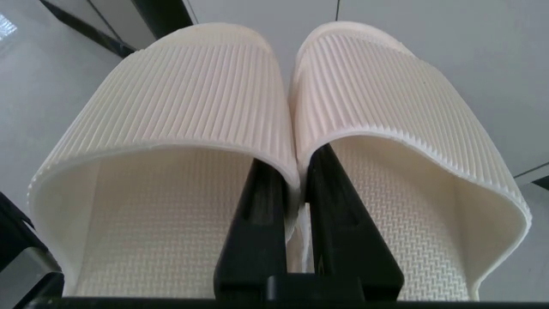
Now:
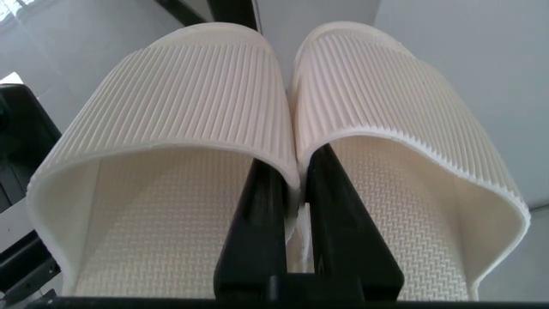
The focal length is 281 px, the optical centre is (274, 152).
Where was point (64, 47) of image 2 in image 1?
[19, 111]
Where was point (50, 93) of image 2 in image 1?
[11, 162]
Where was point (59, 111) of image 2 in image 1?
[25, 178]
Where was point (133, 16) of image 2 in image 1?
[86, 68]
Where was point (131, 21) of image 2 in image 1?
[85, 72]
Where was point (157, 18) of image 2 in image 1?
[111, 65]
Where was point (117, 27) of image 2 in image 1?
[71, 82]
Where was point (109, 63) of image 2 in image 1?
[70, 120]
